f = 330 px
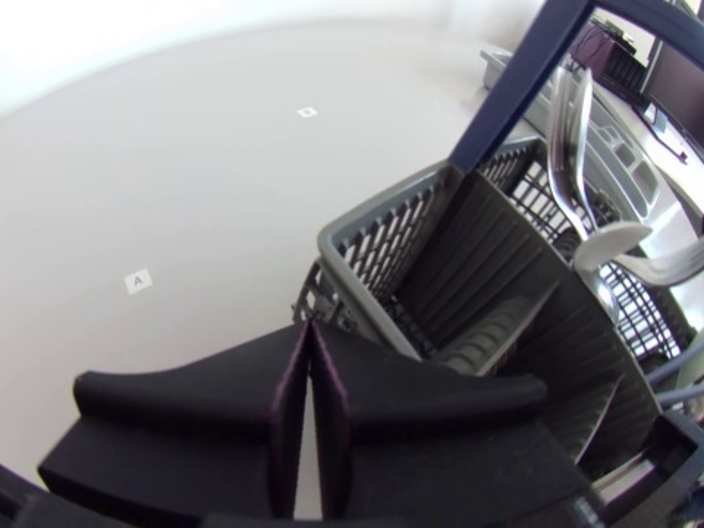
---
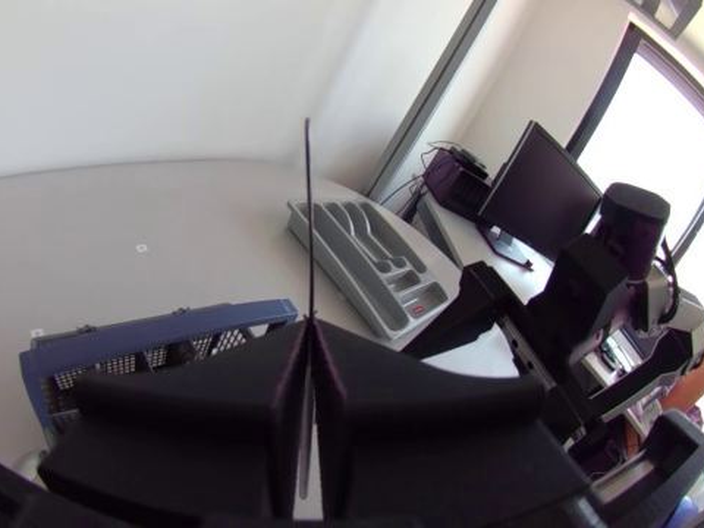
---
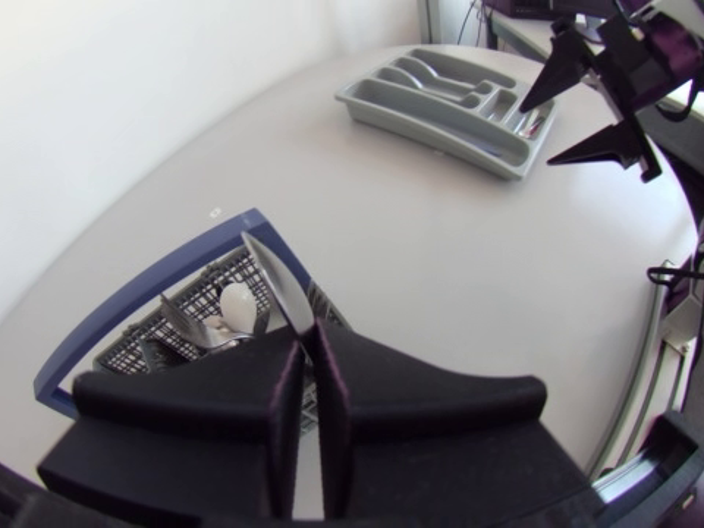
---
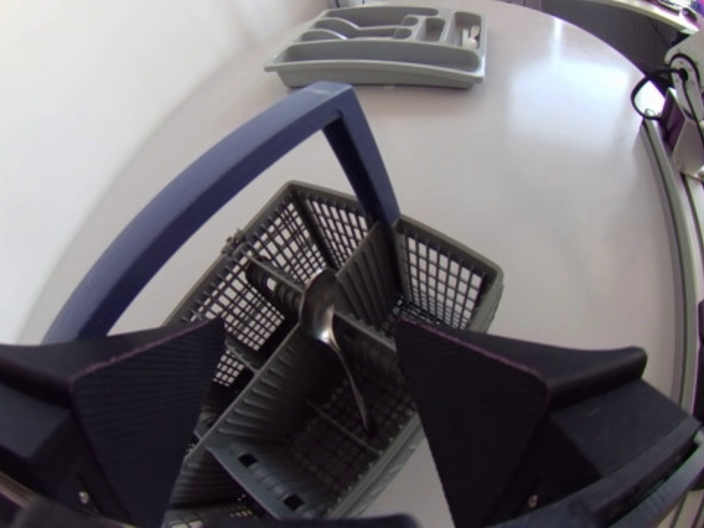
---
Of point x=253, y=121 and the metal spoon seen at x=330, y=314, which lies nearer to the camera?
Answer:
point x=253, y=121
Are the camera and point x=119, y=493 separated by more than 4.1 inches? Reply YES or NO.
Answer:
NO.
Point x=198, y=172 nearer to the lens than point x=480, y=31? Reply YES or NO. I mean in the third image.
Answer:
YES.
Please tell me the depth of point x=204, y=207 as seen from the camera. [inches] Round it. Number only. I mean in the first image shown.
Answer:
9
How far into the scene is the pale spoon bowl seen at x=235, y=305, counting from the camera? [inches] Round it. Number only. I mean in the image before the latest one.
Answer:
9
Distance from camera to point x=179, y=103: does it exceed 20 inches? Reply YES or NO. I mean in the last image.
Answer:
YES.
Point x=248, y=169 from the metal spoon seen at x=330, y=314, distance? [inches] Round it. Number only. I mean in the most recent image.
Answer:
4
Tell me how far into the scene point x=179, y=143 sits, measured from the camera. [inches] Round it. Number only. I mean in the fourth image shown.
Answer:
21
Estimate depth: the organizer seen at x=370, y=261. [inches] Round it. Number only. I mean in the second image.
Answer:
27
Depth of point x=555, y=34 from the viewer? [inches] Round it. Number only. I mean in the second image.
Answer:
60
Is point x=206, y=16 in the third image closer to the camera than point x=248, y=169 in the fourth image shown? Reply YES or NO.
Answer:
NO.
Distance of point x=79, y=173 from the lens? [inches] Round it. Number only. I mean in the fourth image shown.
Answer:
18
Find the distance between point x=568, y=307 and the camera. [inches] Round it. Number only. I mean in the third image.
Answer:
13
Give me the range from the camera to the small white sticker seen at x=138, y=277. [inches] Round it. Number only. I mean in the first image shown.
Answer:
7
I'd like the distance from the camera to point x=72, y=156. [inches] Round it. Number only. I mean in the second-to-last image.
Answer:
18
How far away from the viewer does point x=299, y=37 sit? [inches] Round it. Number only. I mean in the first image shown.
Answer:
17
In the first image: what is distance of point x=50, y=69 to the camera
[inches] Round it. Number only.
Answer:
10
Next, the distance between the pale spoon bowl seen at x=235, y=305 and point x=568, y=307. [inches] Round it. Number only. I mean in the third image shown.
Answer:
14
